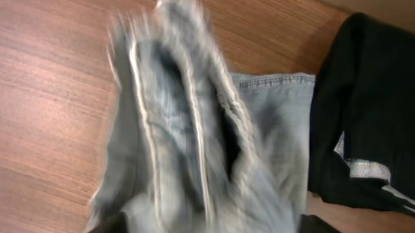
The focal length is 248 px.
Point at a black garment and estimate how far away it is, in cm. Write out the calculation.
Position in the image: (390, 129)
Endpoints: (387, 210), (392, 27)
Size in the image = sqrt((392 - 387)^2 + (210 - 27)^2) = 183 px
Real size: about 25.8 cm
Depth = focal length * real size / size in the image = 248 * 25.8 / 183 = 35.0 cm
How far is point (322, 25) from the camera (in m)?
0.38
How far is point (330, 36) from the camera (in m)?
0.38
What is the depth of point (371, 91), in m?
0.32
